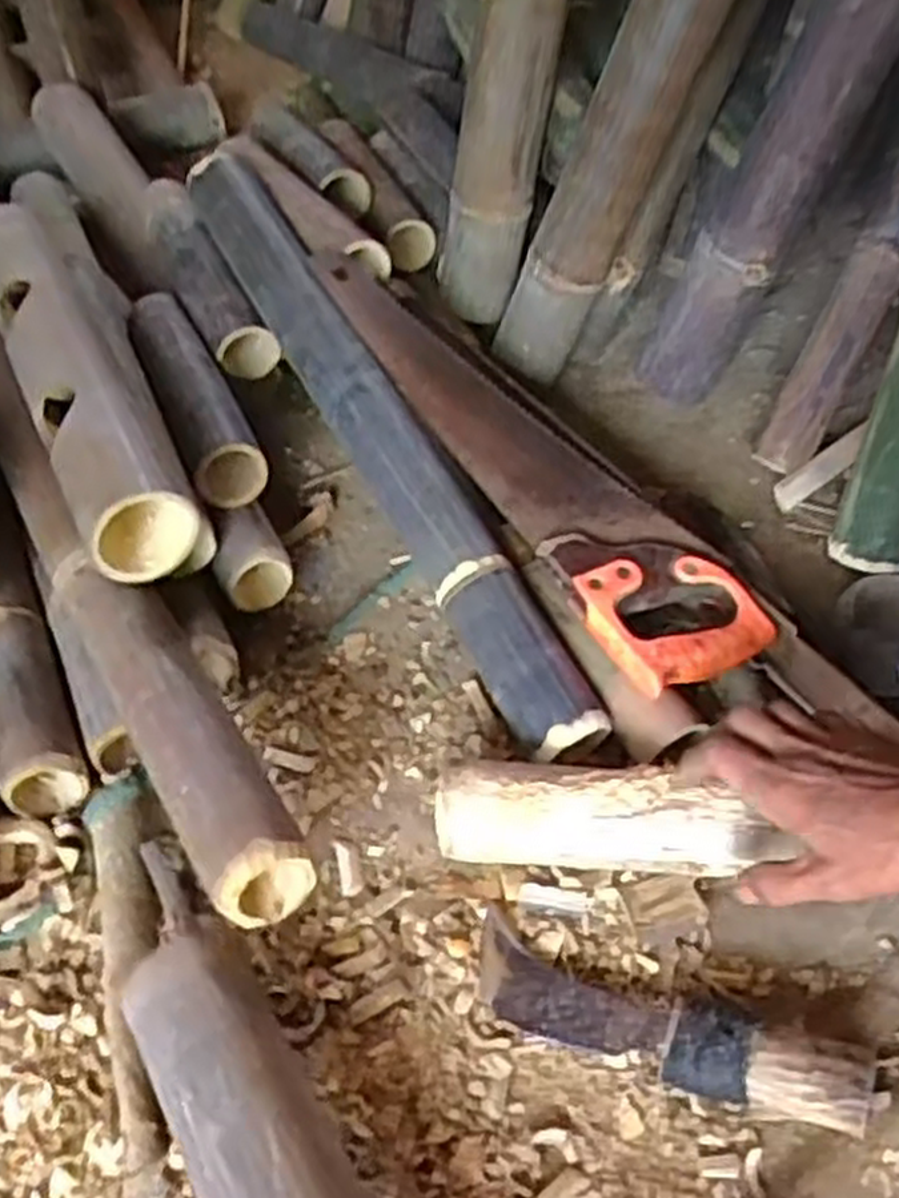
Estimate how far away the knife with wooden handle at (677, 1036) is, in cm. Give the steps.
Edges: (481, 958), (873, 1109)
True span ~ 24.4 cm
Apparent span = sqrt((873 - 481)**2 + (1109 - 958)**2) = 420 px
Focal length ~ 1040 px
Distance from the camera = focal length * true span / apparent span = 1040 * 24.4 / 420 = 60.4 cm
